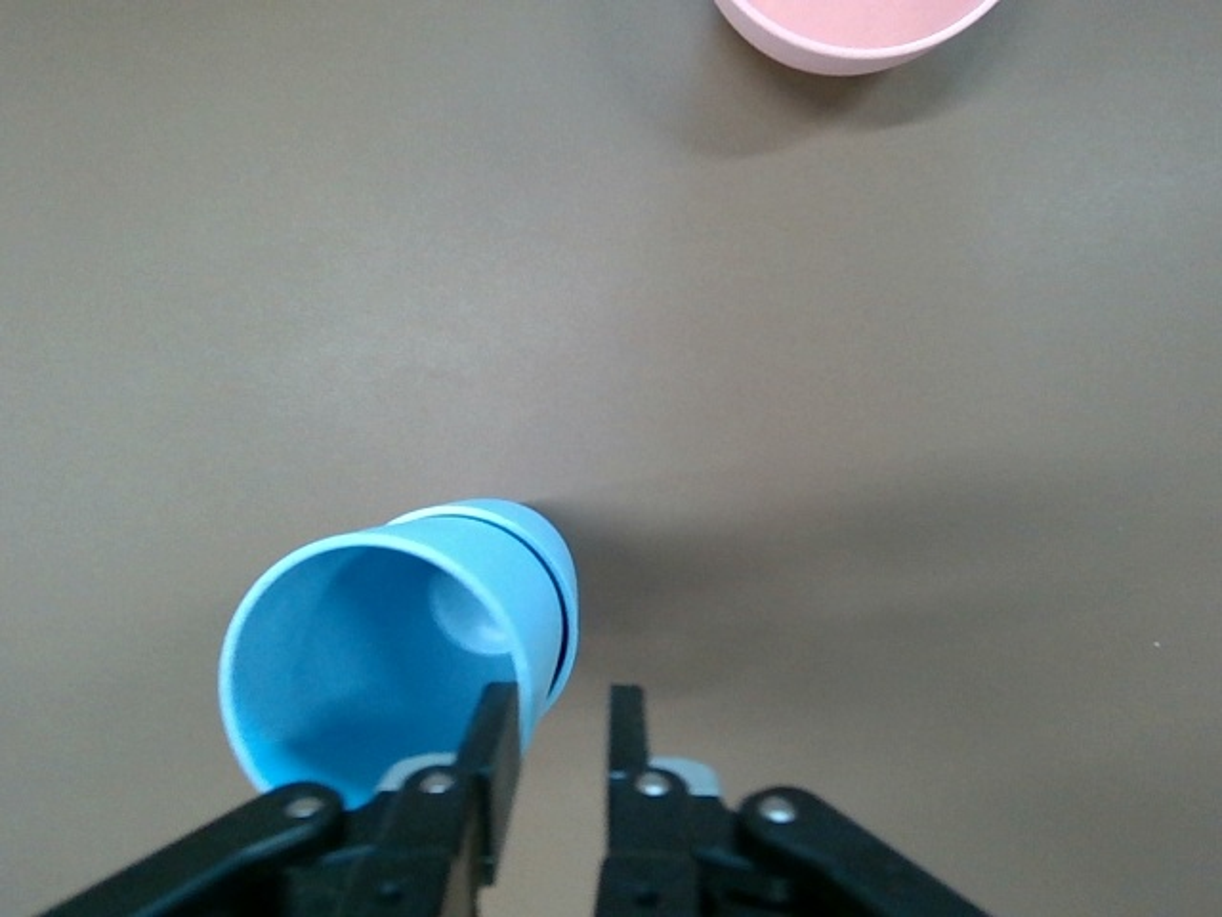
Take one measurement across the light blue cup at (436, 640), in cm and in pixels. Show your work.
True size ≈ 11.4 cm
Edge pixels: (222, 712), (575, 594)
Size in the image = √((575 − 222)² + (712 − 594)²) = 372 px
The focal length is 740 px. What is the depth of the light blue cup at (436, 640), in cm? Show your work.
Distance = focal length × true size / size in the image = 740 × 11.4 / 372 = 22.7 cm
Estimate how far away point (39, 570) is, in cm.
34.3
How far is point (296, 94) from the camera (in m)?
0.330
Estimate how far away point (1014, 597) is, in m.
0.341
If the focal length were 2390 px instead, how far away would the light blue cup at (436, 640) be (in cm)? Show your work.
Distance = focal length × true size / size in the image = 2390 × 11.4 / 372 = 73.2 cm
